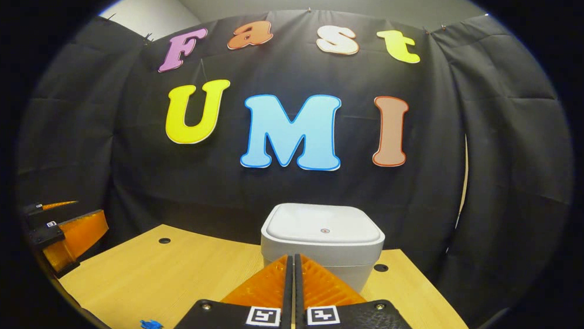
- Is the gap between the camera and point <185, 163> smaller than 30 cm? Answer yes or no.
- No.
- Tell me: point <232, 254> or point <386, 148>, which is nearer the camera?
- Point <232, 254>.
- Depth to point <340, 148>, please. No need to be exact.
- 64 cm.
